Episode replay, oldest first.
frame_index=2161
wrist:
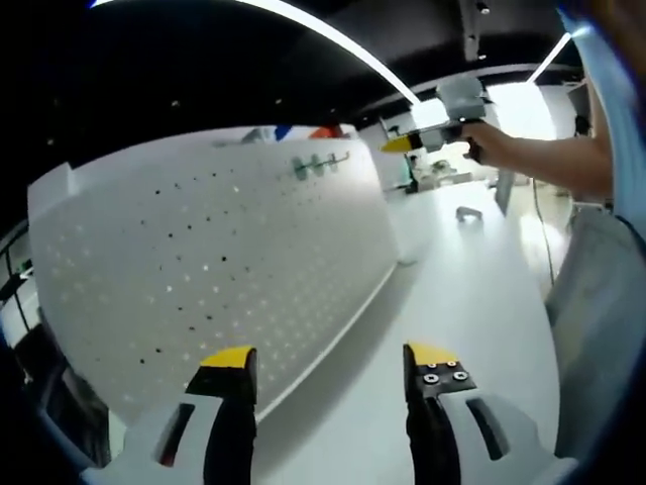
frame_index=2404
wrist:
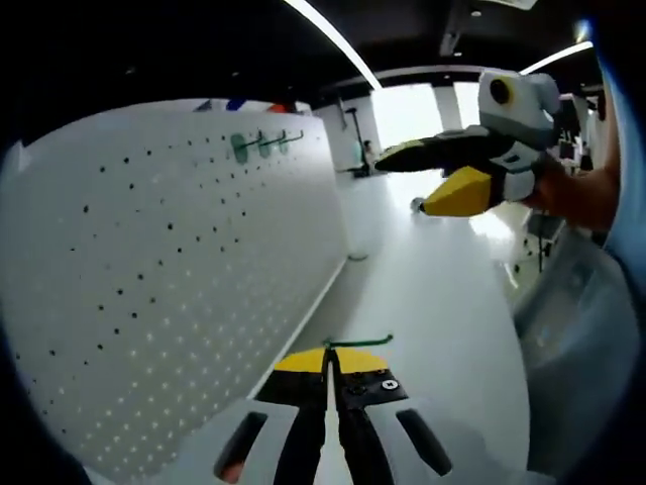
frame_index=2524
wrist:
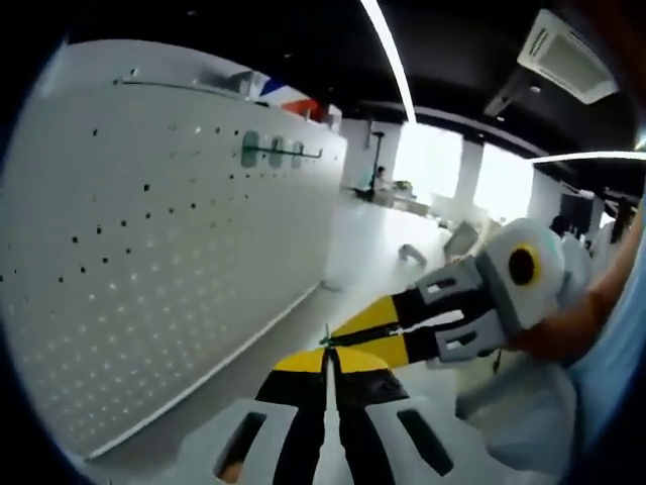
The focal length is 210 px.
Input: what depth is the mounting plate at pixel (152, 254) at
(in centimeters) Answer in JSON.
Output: {"value_cm": 15.3}
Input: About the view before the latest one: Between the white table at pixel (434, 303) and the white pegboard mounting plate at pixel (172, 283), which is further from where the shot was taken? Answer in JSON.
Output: {"value": "white table"}
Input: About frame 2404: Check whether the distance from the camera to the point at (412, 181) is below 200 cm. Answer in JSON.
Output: {"value": true}
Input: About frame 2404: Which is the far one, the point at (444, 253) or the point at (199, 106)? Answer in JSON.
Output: {"value": "point at (199, 106)"}
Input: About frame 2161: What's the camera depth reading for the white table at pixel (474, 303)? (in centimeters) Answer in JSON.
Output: {"value_cm": 32.0}
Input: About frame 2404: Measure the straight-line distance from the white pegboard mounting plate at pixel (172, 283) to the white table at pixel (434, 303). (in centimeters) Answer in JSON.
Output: {"value_cm": 40.0}
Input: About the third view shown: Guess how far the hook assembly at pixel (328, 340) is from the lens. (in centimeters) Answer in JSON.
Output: {"value_cm": 13.3}
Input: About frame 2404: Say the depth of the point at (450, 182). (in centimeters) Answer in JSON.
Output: {"value_cm": 11.0}
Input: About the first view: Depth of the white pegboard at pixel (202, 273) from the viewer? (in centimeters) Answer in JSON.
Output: {"value_cm": 21.6}
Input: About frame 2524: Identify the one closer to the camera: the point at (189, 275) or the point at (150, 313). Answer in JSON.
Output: {"value": "point at (150, 313)"}
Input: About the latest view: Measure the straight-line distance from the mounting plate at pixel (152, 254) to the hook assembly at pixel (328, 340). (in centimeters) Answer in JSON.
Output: {"value_cm": 17.5}
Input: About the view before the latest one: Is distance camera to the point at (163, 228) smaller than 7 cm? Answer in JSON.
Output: {"value": false}
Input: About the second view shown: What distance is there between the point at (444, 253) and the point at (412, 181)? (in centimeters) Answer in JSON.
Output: {"value_cm": 106.7}
